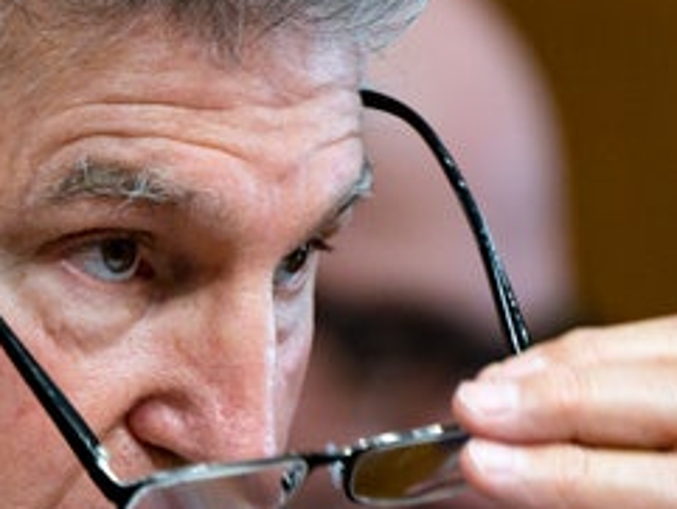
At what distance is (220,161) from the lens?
160 inches

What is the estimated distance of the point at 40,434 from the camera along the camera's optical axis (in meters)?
4.00

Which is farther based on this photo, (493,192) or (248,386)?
(493,192)

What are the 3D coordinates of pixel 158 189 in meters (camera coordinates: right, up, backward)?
(-0.13, 0.05, -4.02)

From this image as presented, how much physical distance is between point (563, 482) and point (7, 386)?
1.36 feet

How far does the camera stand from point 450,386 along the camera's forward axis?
6865 millimetres

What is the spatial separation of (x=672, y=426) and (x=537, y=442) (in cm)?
16

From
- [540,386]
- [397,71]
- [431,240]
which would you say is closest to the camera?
[540,386]

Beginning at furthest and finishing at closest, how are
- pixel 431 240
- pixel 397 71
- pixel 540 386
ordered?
pixel 431 240 > pixel 397 71 > pixel 540 386

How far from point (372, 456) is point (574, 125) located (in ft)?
13.7

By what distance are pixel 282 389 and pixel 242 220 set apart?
0.25 m

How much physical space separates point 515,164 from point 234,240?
3444 millimetres

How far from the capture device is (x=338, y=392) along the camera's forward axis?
22.1ft

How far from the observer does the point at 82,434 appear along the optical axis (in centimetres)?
393

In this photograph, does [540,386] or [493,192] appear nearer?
[540,386]

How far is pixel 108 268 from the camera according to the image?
408 centimetres

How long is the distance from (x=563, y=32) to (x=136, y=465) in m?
4.11

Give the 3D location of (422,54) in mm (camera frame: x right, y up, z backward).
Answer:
(107, 254, -7179)

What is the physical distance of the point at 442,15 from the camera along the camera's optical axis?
7.48 m

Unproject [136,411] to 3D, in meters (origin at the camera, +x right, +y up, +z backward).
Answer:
(-0.15, -0.11, -4.08)

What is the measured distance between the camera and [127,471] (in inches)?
160

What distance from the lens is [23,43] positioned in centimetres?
404

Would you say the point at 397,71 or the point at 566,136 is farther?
the point at 566,136
